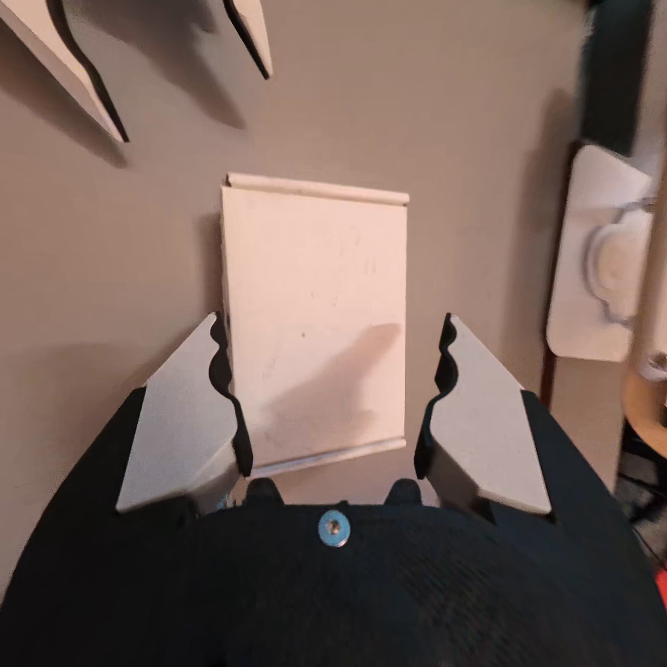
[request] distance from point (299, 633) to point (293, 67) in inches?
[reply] ~11 inches
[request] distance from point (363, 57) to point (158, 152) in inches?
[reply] ~6 inches
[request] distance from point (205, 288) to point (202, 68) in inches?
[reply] ~5 inches
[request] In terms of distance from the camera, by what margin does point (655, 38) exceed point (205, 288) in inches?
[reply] ~6 inches
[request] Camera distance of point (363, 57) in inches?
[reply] ~8 inches
